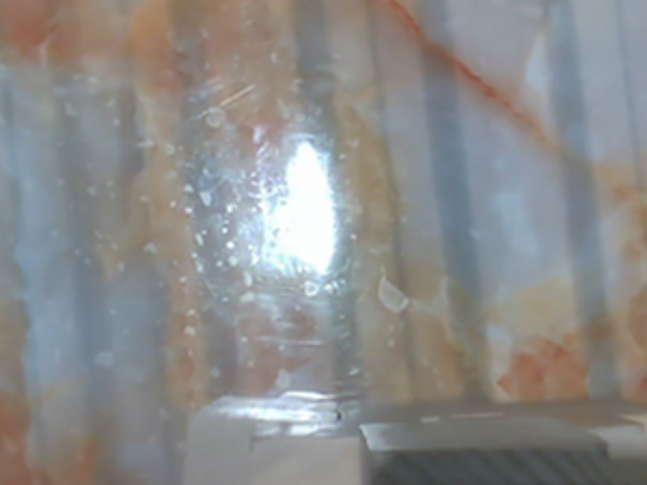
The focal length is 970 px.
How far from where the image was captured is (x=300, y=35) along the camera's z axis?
36.2 cm

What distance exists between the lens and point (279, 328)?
0.352m

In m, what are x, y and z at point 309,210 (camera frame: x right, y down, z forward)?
(-0.005, -0.012, 0.356)

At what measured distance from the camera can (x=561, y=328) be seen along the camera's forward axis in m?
0.352

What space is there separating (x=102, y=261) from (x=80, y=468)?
0.246 feet

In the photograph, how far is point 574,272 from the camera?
1.160 ft

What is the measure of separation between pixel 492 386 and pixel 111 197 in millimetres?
155

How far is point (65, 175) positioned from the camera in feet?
1.175

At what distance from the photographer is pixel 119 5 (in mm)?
364

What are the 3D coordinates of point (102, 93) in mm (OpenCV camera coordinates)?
(-81, -54, 361)

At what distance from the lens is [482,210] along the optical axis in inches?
14.00

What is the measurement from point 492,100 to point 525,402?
110 mm

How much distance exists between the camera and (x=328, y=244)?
355 mm

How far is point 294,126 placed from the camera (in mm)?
359

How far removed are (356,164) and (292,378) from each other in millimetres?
81

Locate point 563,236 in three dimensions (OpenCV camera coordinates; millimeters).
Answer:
(87, -2, 355)

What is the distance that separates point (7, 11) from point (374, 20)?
13.5 centimetres

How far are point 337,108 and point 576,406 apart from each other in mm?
138
